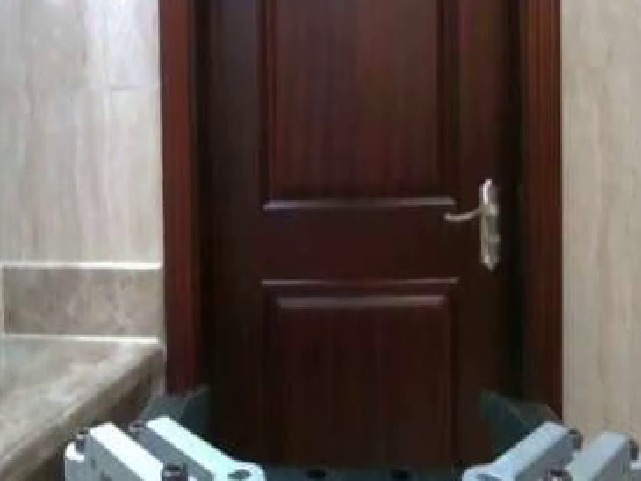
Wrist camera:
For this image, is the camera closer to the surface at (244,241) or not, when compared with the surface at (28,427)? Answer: no
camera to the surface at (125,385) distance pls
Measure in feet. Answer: Approximately 3.4 feet.
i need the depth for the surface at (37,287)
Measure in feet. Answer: Around 4.0 feet.
